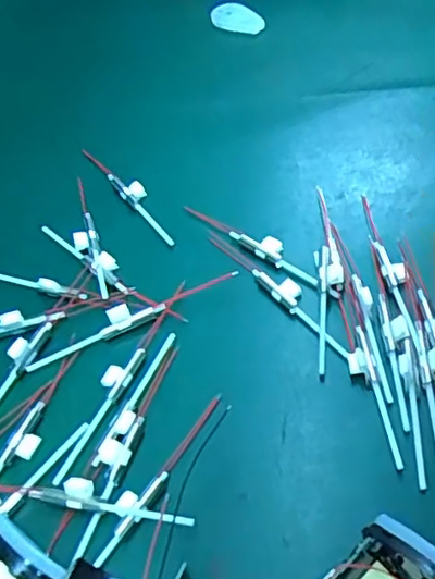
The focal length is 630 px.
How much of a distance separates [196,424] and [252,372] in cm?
3.1

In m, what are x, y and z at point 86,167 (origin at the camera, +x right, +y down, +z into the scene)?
(-0.068, -0.063, 0.341)

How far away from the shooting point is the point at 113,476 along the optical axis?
224 mm

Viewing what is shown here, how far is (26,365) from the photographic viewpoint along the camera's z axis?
26.1 cm

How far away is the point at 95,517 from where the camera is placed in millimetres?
215

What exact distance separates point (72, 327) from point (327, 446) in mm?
118

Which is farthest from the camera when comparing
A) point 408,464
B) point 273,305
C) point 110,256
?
point 110,256

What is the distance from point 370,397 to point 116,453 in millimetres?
95

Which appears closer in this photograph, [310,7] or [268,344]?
[268,344]

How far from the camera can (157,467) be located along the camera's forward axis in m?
0.225

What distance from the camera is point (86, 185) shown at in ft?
1.106

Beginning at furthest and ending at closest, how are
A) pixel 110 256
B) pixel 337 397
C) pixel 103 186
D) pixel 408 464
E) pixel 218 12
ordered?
1. pixel 218 12
2. pixel 103 186
3. pixel 110 256
4. pixel 337 397
5. pixel 408 464

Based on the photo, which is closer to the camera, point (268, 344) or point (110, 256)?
point (268, 344)

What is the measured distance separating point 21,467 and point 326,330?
12.6cm

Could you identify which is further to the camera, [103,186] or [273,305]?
[103,186]

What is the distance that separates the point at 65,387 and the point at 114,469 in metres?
0.046

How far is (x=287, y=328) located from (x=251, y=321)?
1.5 centimetres

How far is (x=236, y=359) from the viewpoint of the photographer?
25.2cm

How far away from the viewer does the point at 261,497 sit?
21.5 centimetres

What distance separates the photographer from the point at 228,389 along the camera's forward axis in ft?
0.797

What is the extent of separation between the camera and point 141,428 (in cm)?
23.6

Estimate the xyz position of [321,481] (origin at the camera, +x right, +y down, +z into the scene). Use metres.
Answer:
(0.036, 0.067, 0.217)

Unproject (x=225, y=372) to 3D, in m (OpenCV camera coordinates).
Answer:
(0.003, 0.033, 0.248)
